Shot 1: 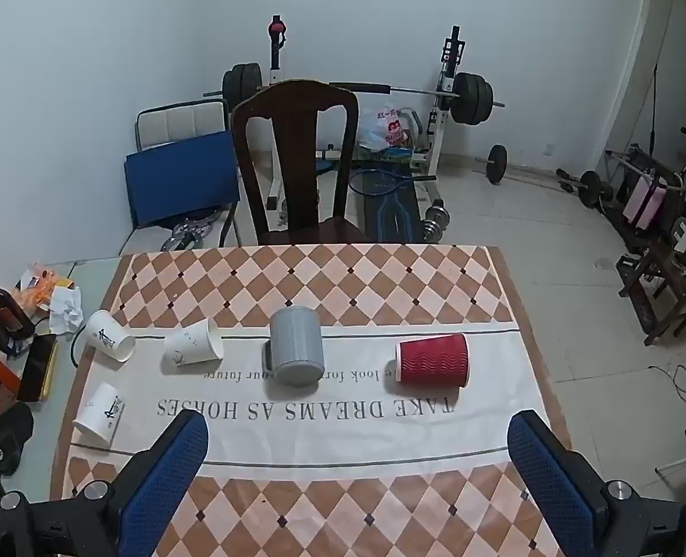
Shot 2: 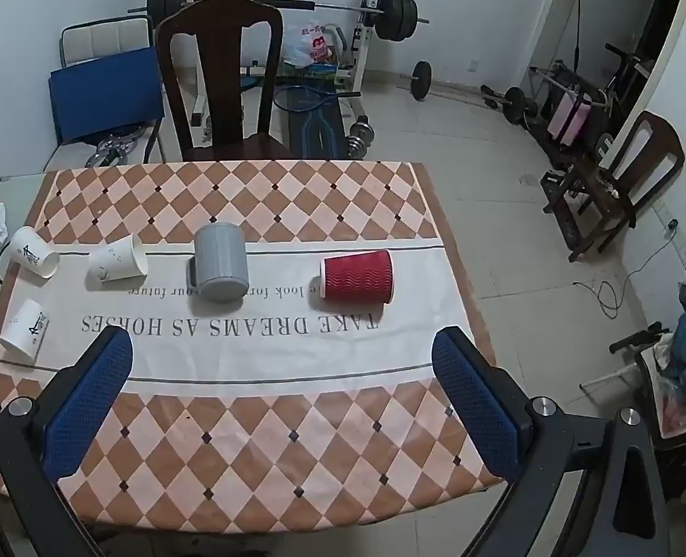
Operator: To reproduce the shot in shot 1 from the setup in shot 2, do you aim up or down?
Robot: up
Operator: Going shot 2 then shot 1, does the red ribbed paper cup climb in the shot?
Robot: no
